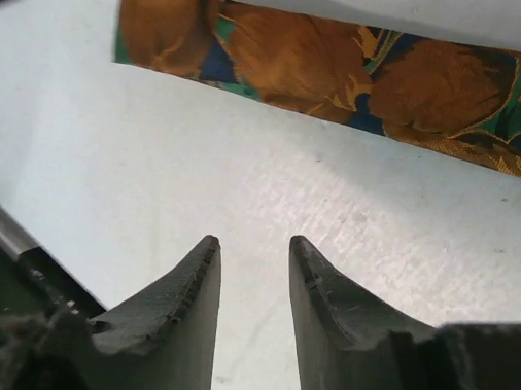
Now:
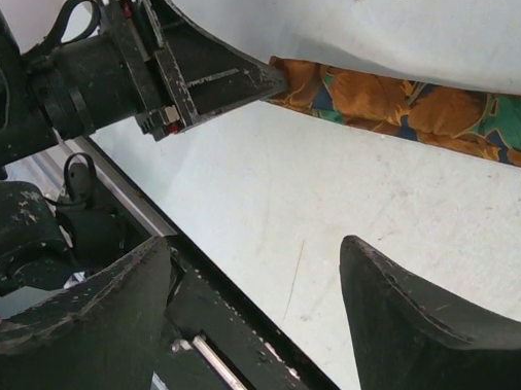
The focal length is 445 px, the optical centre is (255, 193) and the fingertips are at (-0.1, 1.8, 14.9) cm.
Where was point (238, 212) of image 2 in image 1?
[114, 227]
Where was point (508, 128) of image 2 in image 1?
out of view
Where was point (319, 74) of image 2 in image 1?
[207, 18]
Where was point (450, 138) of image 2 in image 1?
[443, 137]
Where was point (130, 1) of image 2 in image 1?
out of view
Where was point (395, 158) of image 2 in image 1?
[346, 161]
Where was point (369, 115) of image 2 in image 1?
[299, 92]
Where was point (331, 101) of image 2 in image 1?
[232, 67]
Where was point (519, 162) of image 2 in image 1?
out of view
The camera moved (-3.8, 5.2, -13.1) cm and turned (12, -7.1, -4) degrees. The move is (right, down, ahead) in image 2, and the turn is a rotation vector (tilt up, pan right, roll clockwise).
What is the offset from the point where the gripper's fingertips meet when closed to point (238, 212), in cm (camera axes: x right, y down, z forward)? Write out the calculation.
Match in image 1: (114, 227)
Lens distortion: small
Corrected for the turn = (114, 227) rotated by (-12, 7.1, 4) degrees = (164, 313)
Parallax in y = 313 − 212 = 101 px
Pixels from centre = 313 − 193 = 120 px
Depth = (focal length × move down − pixels from centre × move ahead) ÷ parallax = (445 × 5.2 − 120 × (-13.1)) ÷ 101 = (2314 − (-1572)) ÷ 101 = 3886 ÷ 101 = 38.5 cm
Right of the camera = (x − centre x) × depth ÷ focal length = (238 − 255) × 38.5 ÷ 445 = -1.5 cm
Down from the camera = (y − centre y) × depth ÷ focal length = (212 − 193) × 38.5 ÷ 445 = 1.6 cm
Offset = (right, down, depth) − fingertips = (-1.5, 1.6, 38.5) − (-0.1, 1.8, 14.9) = (-1.4, -0.2, 23.6) cm
If I closed now, would that point be between the fingertips? no
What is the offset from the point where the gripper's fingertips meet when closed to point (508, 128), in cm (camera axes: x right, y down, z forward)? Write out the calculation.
Match in image 1: out of view, so can't triangulate
Depth by eye ≈ 25.5 cm
Right of the camera = (x − centre x) × depth ÷ focal length = (508 − 255) × 25.5 ÷ 445 = 14.5 cm
Down from the camera = (y − centre y) × depth ÷ focal length = (128 − 193) × 25.5 ÷ 445 = -3.7 cm
Offset = (right, down, depth) − fingertips = (14.5, -3.7, 25.5) − (-0.1, 1.8, 14.9) = (14.6, -5.5, 10.6) cm
If I closed now, would that point be between the fingertips? no
